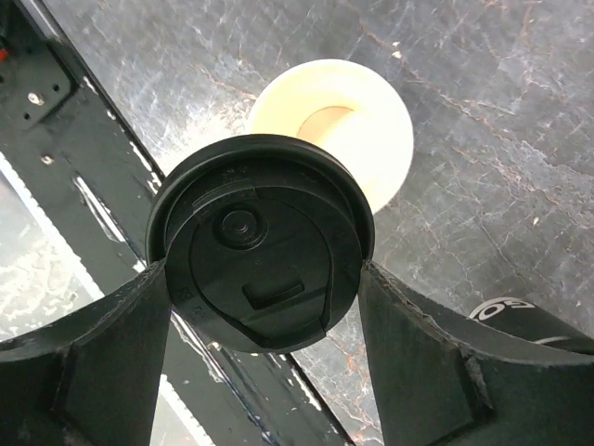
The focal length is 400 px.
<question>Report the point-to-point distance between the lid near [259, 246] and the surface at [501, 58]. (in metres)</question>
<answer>~0.258 meters.</answer>
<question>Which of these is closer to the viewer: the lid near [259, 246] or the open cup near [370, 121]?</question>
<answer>The lid.</answer>
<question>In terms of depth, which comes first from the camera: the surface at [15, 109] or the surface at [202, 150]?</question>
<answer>The surface at [202, 150].</answer>
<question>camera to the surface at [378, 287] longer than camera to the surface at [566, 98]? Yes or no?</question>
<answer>No.</answer>
